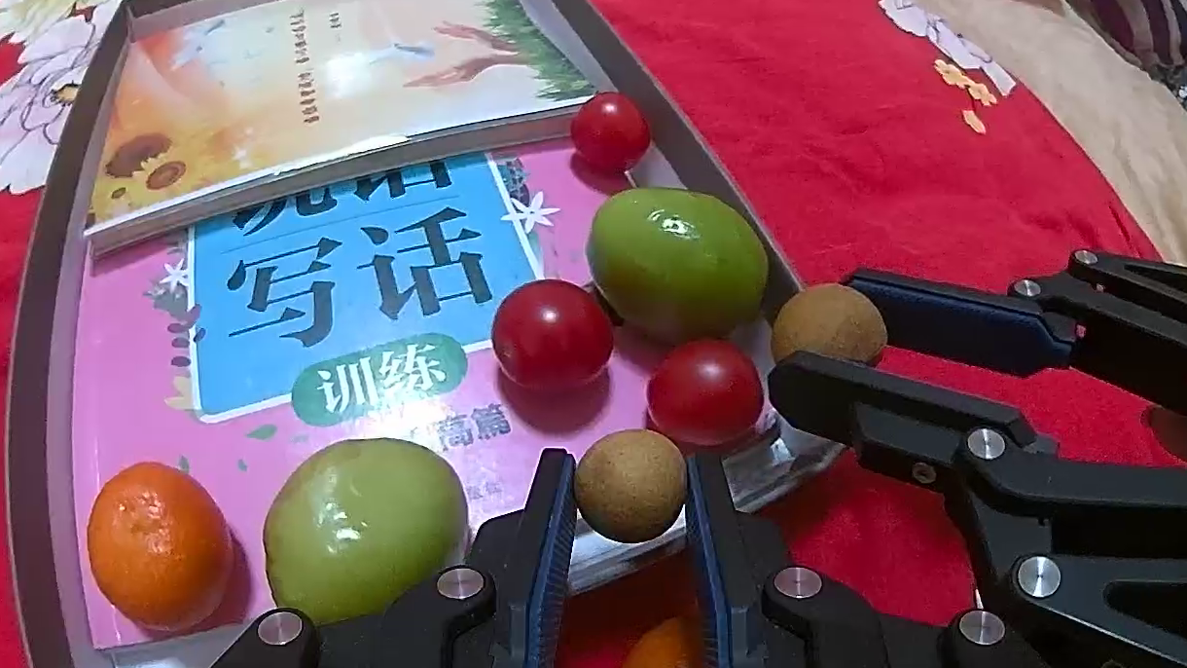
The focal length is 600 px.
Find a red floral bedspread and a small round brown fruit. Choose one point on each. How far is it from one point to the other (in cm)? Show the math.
Red floral bedspread: at (844, 106), depth ≈ 27.9 cm
Small round brown fruit: at (629, 498), depth ≈ 10.7 cm
Gap in the image plane ≈ 17.5 cm
Depth gap = 27.9 - 10.7 = 17.2 cm
Straight-line distance = sqrt(gap in the image plane^2 + depth gap^2) = sqrt(17.5^2 + 17.2^2) = 24.5 cm
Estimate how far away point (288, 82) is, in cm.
20.0
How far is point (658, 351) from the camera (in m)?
0.181
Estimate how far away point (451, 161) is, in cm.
20.5
